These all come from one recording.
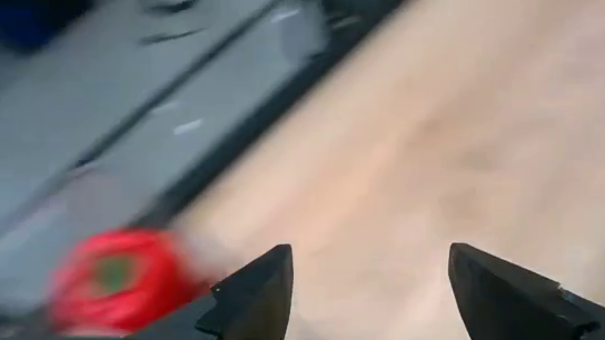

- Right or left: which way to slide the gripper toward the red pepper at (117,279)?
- left
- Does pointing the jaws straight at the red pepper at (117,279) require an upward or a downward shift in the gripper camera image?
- down
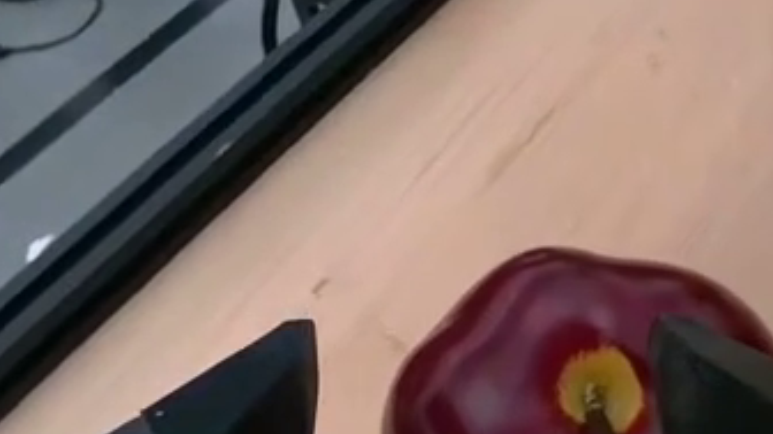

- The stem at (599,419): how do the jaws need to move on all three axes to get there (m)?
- right by 0.016 meters, down by 0.004 meters and back by 0.007 meters
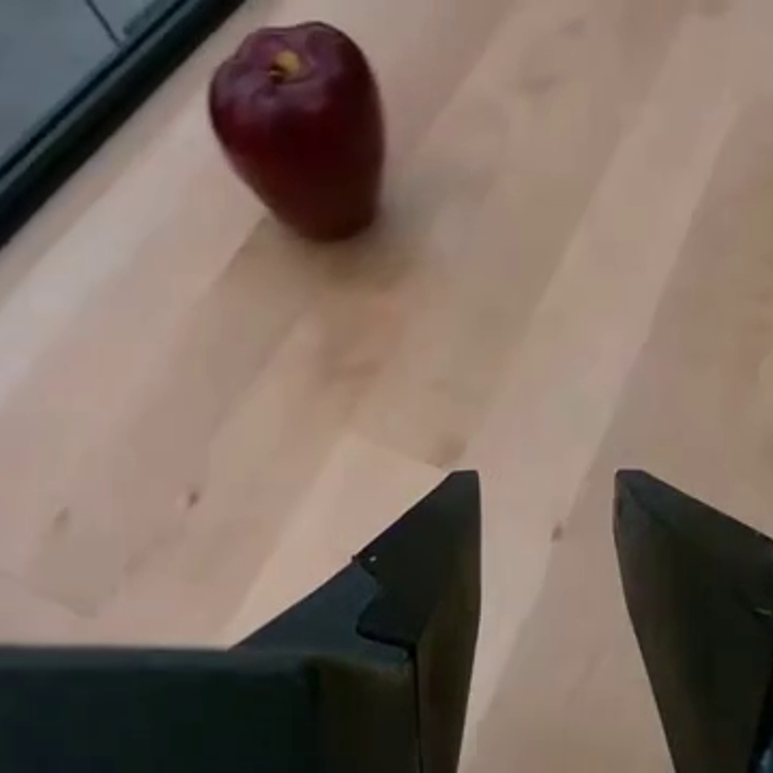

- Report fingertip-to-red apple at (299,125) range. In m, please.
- 0.210 meters
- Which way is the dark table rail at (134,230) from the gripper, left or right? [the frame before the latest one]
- left
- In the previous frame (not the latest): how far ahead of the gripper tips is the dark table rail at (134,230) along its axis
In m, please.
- 0.104 meters
